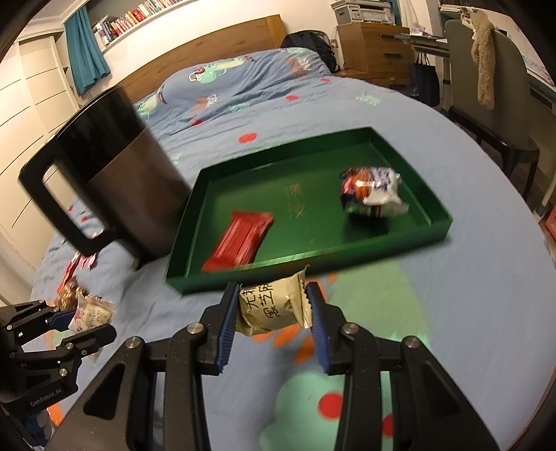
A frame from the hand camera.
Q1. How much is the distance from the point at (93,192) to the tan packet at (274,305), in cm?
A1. 24.4 cm

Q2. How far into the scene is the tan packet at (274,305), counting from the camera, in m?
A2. 0.100 m

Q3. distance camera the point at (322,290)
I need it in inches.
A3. 7.0 in

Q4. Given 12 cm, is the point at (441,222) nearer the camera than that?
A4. no

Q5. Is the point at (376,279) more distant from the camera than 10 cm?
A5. yes

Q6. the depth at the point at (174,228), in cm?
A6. 27.8 cm

